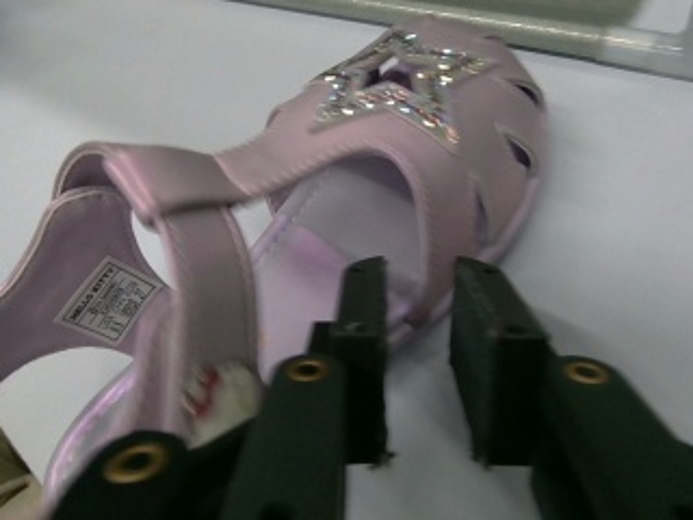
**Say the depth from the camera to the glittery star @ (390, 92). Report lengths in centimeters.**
About 10 centimeters

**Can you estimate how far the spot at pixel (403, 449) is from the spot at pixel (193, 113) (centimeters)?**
About 17 centimeters

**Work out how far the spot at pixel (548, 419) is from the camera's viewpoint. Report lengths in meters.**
About 0.06 meters

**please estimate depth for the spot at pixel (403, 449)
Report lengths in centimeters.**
About 11 centimeters

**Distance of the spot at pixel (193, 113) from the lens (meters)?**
About 0.22 meters

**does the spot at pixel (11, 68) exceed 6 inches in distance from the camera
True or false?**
True

